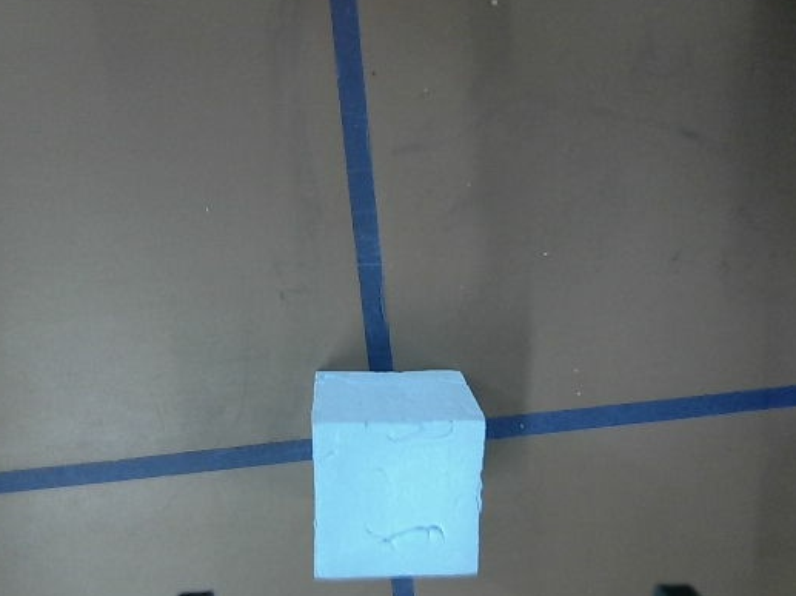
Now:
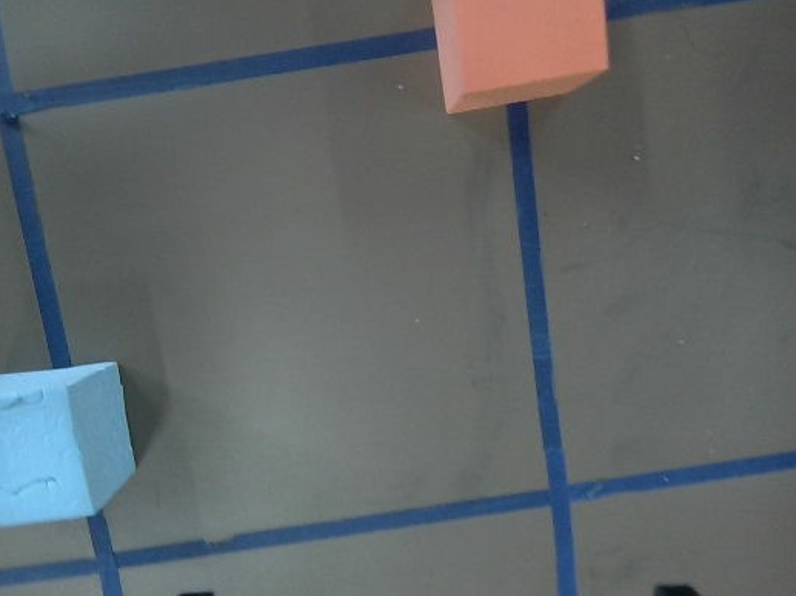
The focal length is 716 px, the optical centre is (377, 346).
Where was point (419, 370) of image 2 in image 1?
[211, 275]
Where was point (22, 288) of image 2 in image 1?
out of view
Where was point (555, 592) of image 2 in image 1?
hidden
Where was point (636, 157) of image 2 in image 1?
[495, 3]
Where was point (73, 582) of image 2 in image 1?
out of view
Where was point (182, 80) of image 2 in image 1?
out of view
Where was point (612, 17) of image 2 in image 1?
out of view
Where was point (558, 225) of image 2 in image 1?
[390, 91]
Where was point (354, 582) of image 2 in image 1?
[137, 537]
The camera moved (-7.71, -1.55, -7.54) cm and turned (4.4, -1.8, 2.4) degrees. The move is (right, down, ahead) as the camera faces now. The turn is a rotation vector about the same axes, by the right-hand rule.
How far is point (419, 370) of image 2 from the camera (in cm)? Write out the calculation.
Same point in image 1: (211, 275)
Lens distortion: small
Without the rotation = (211, 275) rotated by (-4.4, 1.8, -2.4) degrees = (234, 337)
Disparity in x = 234 − 419 = -185 px
Pixels from centre = 234 − 377 = -143 px
Depth = (focal length × move right − pixels from centre × move ahead) / disparity = (716 × (-7.71) − (-143) × (-7.54)) / (-185) = (-5520.36 − 1078.22) / (-185) = -6598.58 / (-185) = 35.7 cm
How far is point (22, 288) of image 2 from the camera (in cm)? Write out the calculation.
Same point in image 1: out of view, so can't triangulate
Depth by eye ≈ 35.0 cm
